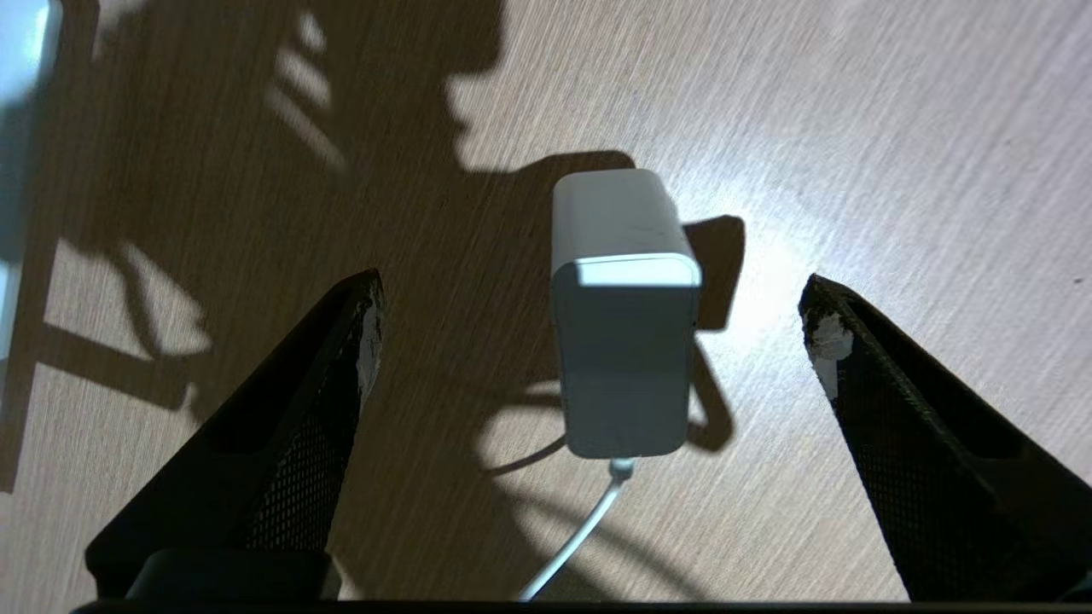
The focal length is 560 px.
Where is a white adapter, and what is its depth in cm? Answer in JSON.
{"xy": [627, 271], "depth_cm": 10.0}
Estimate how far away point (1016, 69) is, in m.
0.135
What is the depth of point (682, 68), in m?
0.141
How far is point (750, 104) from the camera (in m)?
0.142
